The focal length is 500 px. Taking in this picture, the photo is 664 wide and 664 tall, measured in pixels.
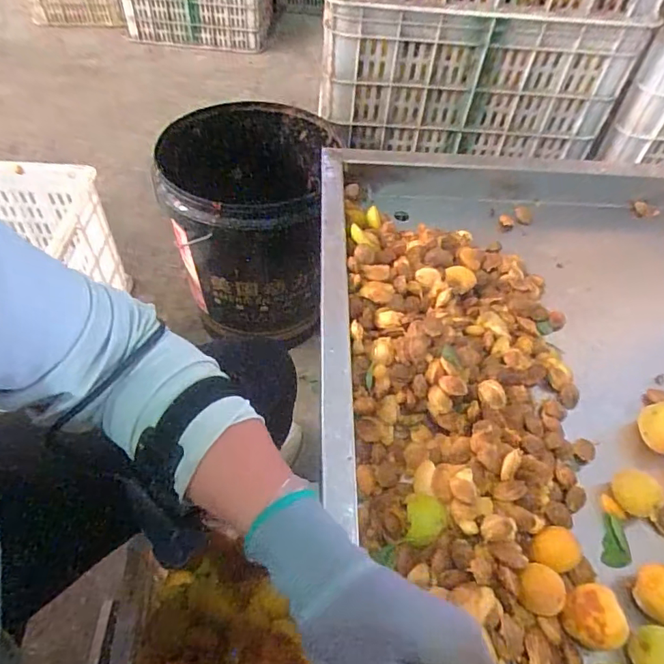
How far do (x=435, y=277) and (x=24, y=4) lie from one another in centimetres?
206.0

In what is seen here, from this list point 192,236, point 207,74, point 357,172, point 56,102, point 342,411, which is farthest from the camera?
point 207,74

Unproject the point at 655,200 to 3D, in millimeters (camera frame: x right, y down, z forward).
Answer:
(431, -176, 672)

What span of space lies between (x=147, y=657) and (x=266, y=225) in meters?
0.536

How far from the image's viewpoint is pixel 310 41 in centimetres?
161.0

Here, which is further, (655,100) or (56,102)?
(56,102)

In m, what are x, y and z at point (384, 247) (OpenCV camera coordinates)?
(0.057, -0.093, 0.548)

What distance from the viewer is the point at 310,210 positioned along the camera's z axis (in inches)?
29.09

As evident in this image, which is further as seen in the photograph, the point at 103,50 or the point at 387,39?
the point at 103,50

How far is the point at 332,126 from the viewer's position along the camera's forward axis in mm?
883

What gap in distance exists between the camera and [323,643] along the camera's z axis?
0.740 ft

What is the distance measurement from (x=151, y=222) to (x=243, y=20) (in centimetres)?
92.2

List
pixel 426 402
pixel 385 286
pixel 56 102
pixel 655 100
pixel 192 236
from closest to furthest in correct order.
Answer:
pixel 426 402, pixel 385 286, pixel 192 236, pixel 655 100, pixel 56 102

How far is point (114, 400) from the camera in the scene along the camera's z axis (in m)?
0.342

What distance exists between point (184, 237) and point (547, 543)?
24.82 inches

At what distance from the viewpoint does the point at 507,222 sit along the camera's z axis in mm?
643

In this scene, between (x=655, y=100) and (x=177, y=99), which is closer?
(x=655, y=100)

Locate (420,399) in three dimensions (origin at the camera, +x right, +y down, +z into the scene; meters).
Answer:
(0.079, 0.061, 0.452)

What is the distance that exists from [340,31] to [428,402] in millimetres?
627

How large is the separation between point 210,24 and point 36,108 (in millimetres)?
629

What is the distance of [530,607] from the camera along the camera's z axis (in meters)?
0.353

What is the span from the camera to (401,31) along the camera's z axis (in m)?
0.763

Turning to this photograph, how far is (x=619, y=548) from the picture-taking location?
1.325ft
